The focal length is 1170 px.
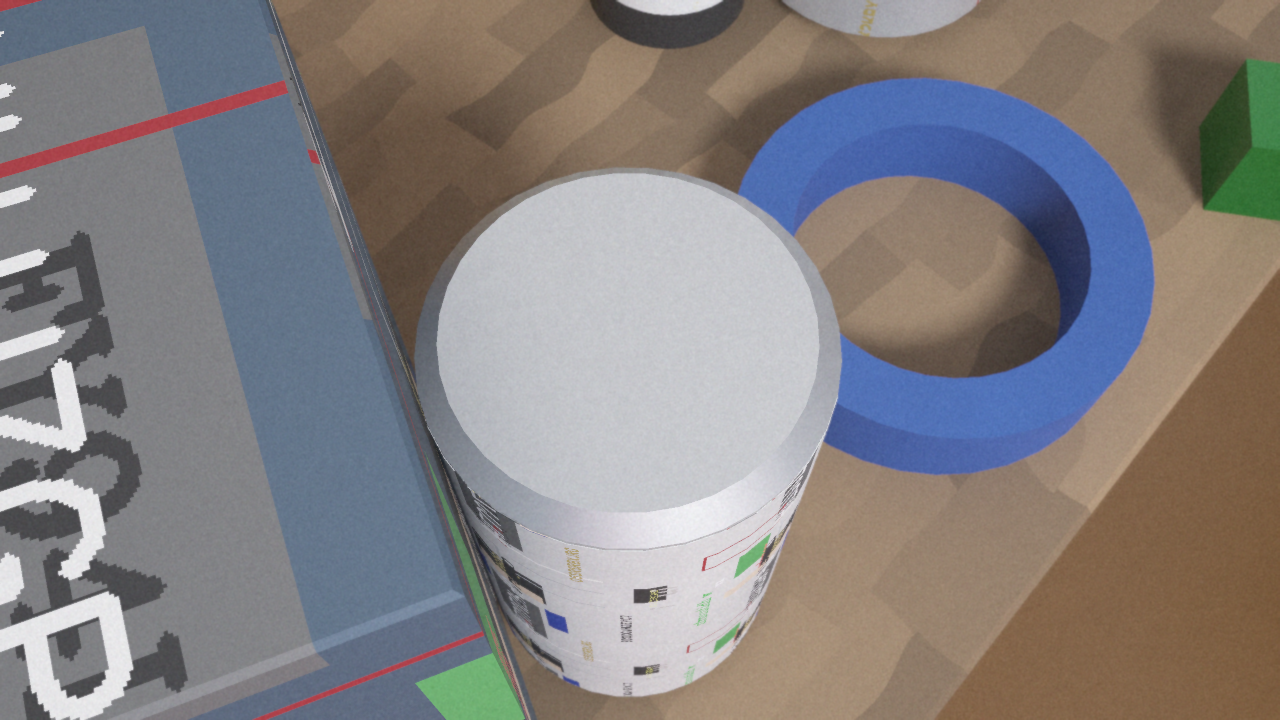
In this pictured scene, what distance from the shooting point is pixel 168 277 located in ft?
0.392

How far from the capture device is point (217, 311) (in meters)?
0.118

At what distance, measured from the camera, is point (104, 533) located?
0.353ft

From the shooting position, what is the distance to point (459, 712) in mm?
146

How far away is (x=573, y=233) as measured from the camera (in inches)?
7.31

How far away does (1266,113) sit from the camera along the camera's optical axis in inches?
12.28

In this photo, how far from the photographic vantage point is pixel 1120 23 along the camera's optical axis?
1.195ft

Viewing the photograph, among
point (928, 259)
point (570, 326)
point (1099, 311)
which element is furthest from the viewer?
point (928, 259)

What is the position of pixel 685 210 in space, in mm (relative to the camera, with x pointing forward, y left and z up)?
(188, -7, 24)

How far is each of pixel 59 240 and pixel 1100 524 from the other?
1.005 metres

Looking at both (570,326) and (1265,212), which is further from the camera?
(1265,212)

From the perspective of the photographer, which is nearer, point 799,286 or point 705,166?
point 799,286

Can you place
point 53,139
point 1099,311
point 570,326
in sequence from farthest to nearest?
point 1099,311 > point 570,326 > point 53,139

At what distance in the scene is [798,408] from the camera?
173 mm

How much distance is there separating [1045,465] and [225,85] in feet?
0.764

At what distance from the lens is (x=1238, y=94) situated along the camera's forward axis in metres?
0.322

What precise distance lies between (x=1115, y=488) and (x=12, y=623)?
3.386ft

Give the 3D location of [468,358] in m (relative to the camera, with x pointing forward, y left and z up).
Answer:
(0.176, 0.026, 0.000)

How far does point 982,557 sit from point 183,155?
0.727 ft

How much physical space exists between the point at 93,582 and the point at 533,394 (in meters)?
0.077

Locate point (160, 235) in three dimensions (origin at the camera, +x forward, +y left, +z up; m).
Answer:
(0.122, 0.050, 0.013)

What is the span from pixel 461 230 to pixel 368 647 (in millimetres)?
232

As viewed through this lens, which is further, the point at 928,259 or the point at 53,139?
the point at 928,259
